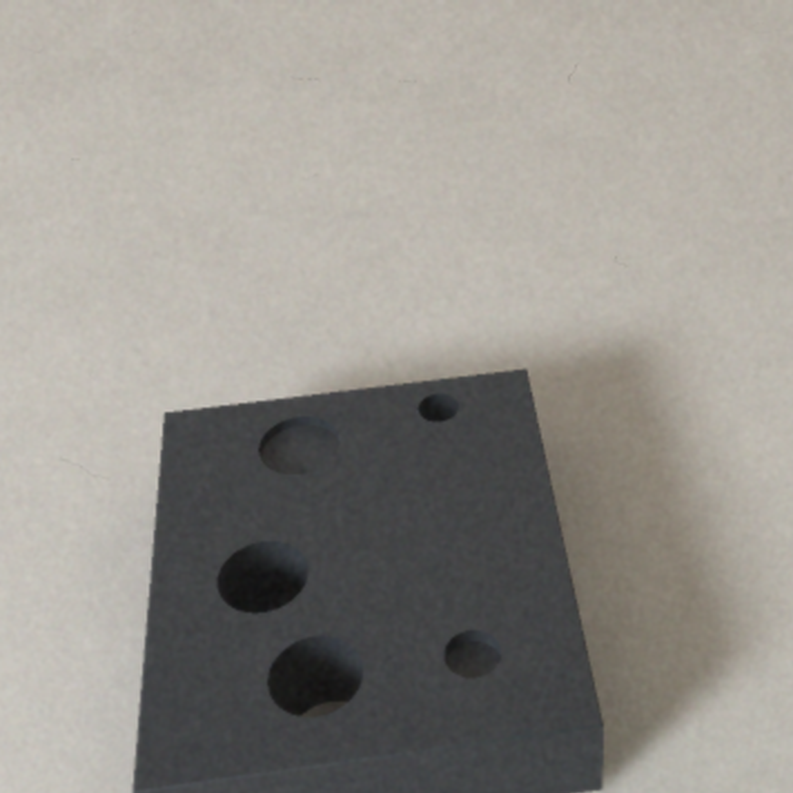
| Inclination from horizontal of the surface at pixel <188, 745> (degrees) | 0 deg |
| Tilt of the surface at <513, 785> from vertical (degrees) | 0 deg |
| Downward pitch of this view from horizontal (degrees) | 43 deg |
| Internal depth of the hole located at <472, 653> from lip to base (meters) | 0.004 meters |
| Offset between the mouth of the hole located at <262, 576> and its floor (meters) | 0.019 meters |
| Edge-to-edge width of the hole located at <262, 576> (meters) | 0.020 meters |
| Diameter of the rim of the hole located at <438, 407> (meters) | 0.010 meters |
